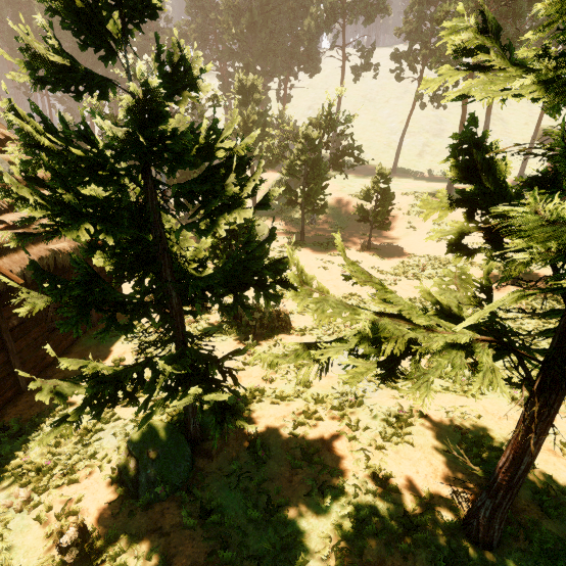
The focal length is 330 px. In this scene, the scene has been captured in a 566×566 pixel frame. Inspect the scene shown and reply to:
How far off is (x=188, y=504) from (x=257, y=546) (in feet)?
5.12

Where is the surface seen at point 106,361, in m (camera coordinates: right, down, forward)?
(-5.94, 2.65, 10.75)

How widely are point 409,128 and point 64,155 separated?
227 feet

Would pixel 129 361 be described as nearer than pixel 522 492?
No

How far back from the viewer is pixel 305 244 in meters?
27.3

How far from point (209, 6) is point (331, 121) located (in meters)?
34.9

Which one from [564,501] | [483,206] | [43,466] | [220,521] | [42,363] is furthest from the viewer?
[42,363]

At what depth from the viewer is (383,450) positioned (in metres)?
7.13

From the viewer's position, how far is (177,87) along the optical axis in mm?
5152

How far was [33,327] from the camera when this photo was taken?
9570 mm

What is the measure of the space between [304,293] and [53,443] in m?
7.29

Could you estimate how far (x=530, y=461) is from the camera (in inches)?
183

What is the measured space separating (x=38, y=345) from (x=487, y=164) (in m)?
12.1

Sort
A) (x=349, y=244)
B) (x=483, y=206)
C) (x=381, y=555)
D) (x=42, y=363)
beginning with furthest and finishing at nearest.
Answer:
1. (x=349, y=244)
2. (x=42, y=363)
3. (x=381, y=555)
4. (x=483, y=206)

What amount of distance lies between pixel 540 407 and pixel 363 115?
7745 cm

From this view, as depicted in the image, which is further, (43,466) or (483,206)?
(43,466)

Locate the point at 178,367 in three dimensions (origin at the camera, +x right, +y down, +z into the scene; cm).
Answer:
(-155, 125, 474)

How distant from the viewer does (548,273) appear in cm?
1898

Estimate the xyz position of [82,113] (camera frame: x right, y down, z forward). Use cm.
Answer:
(-244, -204, 403)

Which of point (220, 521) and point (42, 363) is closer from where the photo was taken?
point (220, 521)

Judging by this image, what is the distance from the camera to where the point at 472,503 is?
6087 millimetres

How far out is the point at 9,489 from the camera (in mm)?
6402

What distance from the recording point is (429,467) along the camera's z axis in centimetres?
676
